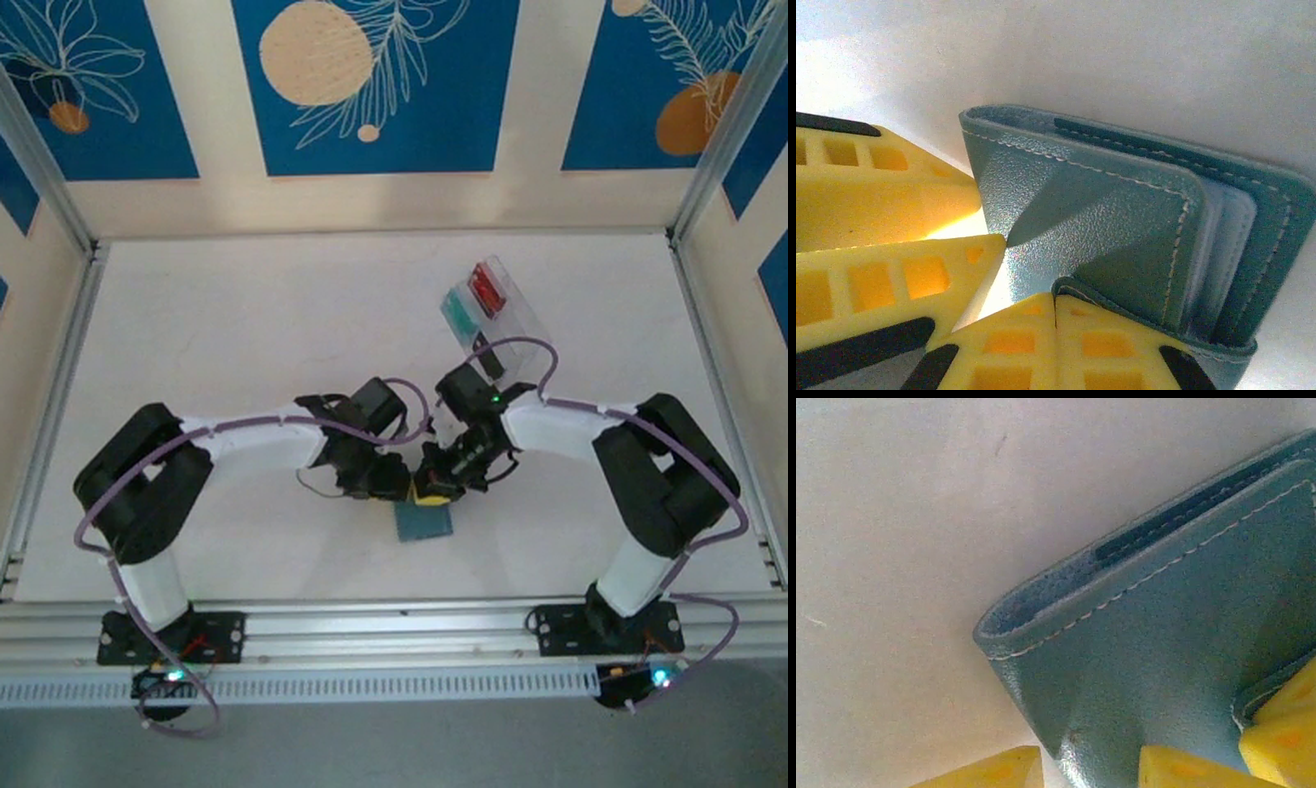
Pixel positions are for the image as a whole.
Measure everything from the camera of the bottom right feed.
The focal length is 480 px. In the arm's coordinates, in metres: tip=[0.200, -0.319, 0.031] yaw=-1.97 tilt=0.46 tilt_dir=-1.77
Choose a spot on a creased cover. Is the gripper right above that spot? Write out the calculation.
Creased cover: pixel (1180, 629)
Going straight down, the gripper lands at: (1091, 770)
Error right in the picture ≈ 0.017 m
Error up in the picture ≈ 0.028 m
Picture right, in the arm's axes = (cos(yaw), sin(yaw)) = (cos(-1.97), sin(-1.97)) = (-0.389, -0.921)
Picture up, in the arm's axes = (-sin(yaw), cos(yaw)) = (0.921, -0.389)
Move = error right · picture right + error up · picture up = 0.017 · (-0.389, -0.921) + 0.028 · (0.921, -0.389) = (0.019, -0.027) m
New position = tip + move = (0.200, -0.319) + (0.019, -0.027) = (0.219, -0.346) m
Distance to move = √(0.019² + (-0.027)²) = 0.033 m
Lined up (within 0.02 m)? 0.033 ≥ 0.02, so no
